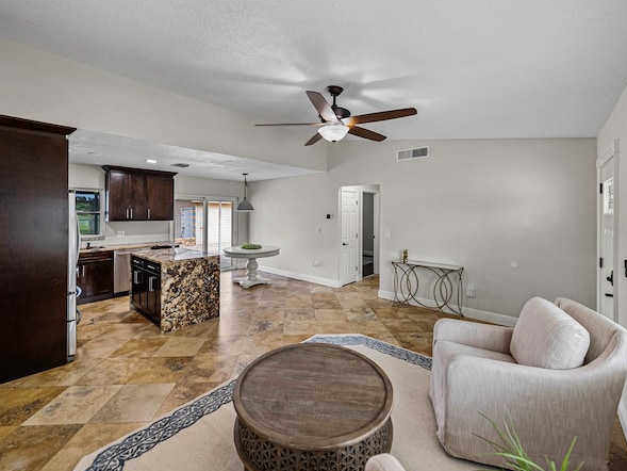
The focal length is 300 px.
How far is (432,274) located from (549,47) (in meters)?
3.51

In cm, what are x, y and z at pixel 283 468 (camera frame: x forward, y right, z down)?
(144, -15, 112)

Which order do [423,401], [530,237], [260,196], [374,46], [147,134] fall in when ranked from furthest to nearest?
[260,196] → [530,237] → [147,134] → [423,401] → [374,46]

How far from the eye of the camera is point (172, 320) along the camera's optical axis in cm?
377

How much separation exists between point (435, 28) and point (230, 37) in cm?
138

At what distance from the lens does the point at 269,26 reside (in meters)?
1.92

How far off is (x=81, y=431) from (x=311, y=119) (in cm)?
385

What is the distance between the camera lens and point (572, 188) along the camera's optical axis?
377 cm

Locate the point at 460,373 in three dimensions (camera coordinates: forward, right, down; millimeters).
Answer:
(1836, 890, 837)

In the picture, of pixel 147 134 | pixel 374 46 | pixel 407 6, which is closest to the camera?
pixel 407 6

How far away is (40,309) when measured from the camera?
276 cm

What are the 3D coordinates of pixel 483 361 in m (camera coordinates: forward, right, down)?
(1.84, 1.03, 0.77)

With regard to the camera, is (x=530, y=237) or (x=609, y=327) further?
(x=530, y=237)

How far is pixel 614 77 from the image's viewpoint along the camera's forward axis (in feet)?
7.01

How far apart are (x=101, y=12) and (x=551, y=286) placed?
5375 millimetres

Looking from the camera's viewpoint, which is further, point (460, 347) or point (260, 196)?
point (260, 196)

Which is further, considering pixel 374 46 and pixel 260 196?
pixel 260 196

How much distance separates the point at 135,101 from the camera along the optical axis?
10.1ft

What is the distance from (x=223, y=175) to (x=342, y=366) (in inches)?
211

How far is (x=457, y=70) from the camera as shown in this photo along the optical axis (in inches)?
90.1

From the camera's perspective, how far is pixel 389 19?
5.82ft

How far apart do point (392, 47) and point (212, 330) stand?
3589 mm

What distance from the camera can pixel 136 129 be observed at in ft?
10.2
